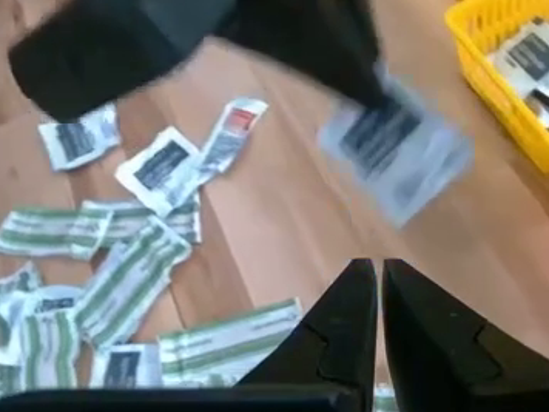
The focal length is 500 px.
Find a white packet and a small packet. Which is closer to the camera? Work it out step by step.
White packet: pixel (77, 142), depth: about 36.6 cm
Small packet: pixel (127, 368), depth: about 29.2 cm
Depths: 29.2 < 36.6
Answer: small packet
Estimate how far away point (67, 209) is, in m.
0.34
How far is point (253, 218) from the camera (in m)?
0.32
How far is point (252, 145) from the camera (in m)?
0.34
